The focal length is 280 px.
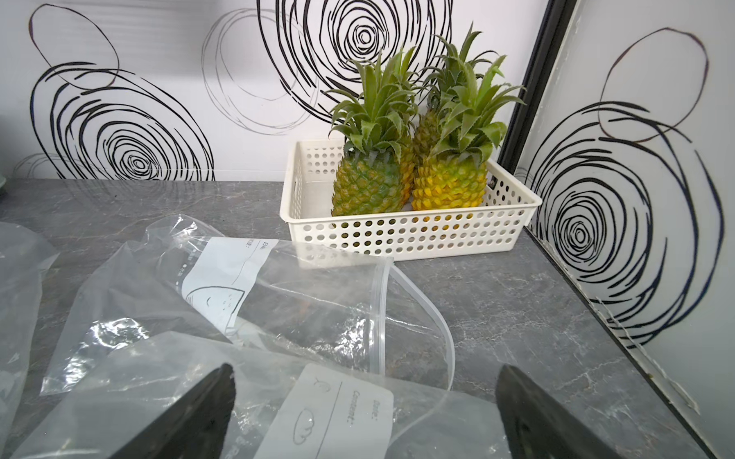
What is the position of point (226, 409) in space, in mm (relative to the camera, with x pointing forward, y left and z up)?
(91, 46, -55)

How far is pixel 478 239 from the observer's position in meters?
0.39

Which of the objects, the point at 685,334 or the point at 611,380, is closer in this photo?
the point at 611,380

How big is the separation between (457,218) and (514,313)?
0.411ft

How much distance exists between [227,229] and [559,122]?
1.869ft

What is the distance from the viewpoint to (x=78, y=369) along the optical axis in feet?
0.73

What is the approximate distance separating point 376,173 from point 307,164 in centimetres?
23.9

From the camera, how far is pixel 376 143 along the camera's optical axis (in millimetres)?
321

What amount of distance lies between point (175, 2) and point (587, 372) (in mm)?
714

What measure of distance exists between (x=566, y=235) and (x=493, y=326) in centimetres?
24.6

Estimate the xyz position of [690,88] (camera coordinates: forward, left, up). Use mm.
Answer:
(281, -335, 137)

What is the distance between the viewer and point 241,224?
1.436 ft

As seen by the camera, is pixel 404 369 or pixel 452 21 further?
pixel 452 21

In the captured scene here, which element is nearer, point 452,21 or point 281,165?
point 452,21

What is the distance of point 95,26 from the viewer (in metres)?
0.43

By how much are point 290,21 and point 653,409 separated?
638 mm

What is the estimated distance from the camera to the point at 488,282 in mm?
364

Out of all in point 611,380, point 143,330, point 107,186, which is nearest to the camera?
point 143,330

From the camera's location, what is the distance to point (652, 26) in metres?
0.32

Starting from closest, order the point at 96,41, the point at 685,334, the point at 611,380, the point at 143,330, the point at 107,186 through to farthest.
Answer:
the point at 143,330
the point at 611,380
the point at 685,334
the point at 96,41
the point at 107,186

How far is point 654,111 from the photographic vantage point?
1.037 ft

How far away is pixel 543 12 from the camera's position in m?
0.45

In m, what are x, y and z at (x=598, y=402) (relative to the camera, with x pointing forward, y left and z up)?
(0.255, -0.212, -0.148)
